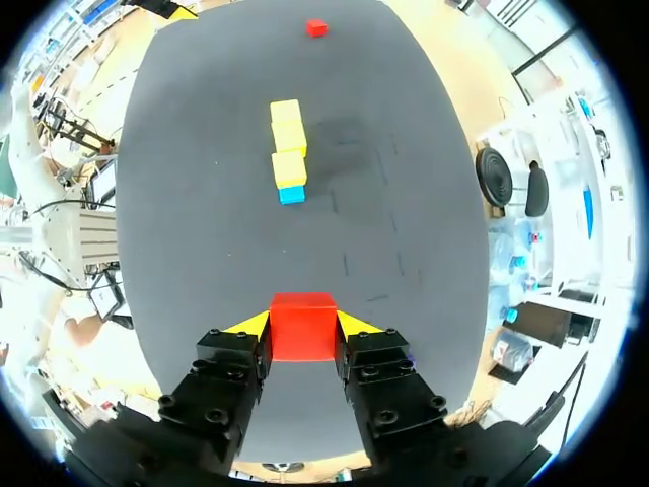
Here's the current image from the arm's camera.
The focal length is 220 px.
Is point <421, 97> in front of the red cube @ <302, 327>, as seen from the camera?
no

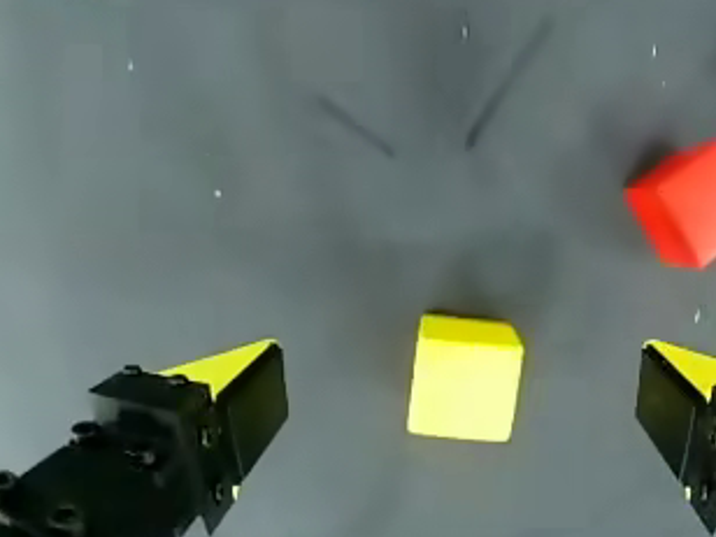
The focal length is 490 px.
Is the loose yellow cube @ <466, 377> in front of point <473, 510>, as seen from the camera?
yes

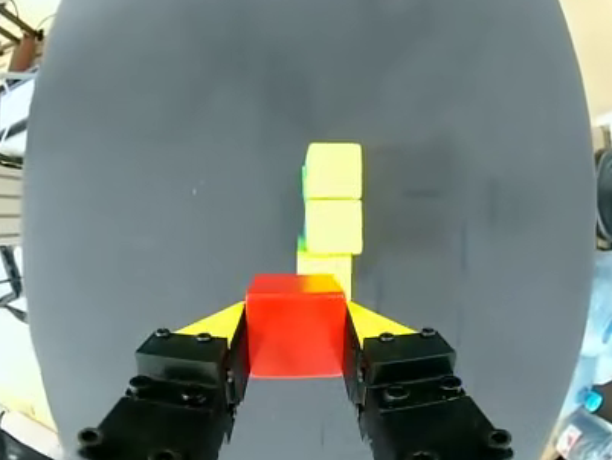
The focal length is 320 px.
Is the red cube @ <293, 326> in front of point <554, 142>, as seen from the camera?
yes

